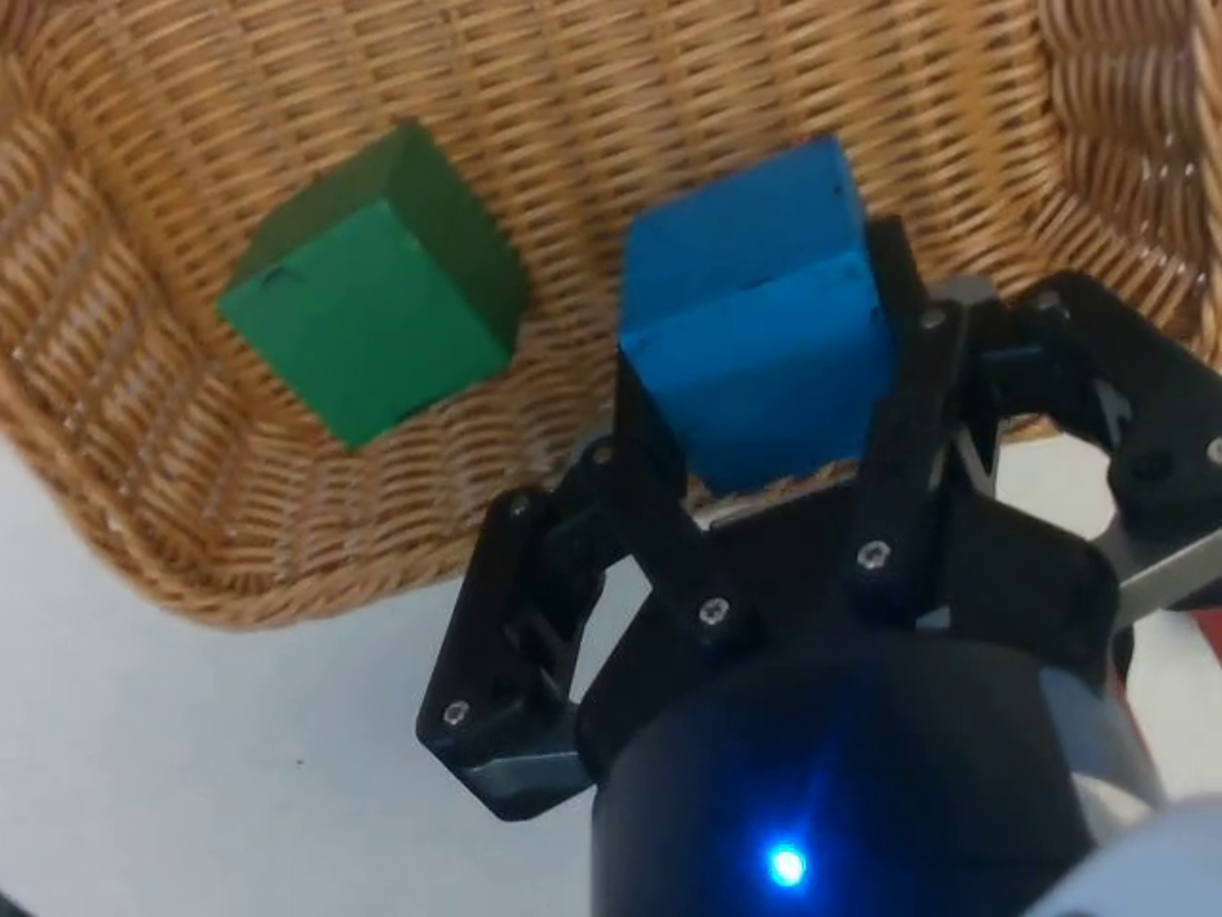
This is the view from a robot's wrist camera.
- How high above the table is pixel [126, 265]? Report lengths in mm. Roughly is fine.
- About 19 mm
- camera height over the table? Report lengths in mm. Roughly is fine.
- About 301 mm
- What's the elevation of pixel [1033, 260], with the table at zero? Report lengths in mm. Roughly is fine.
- About 21 mm
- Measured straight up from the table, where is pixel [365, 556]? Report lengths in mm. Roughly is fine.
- About 60 mm
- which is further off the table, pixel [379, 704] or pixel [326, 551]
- Pixel [326, 551]
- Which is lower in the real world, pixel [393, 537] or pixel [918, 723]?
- Pixel [393, 537]
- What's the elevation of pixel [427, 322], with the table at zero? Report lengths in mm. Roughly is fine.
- About 65 mm
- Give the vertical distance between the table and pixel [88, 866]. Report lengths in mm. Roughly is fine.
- About 0 mm
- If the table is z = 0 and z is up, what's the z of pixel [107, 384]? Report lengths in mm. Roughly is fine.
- About 43 mm
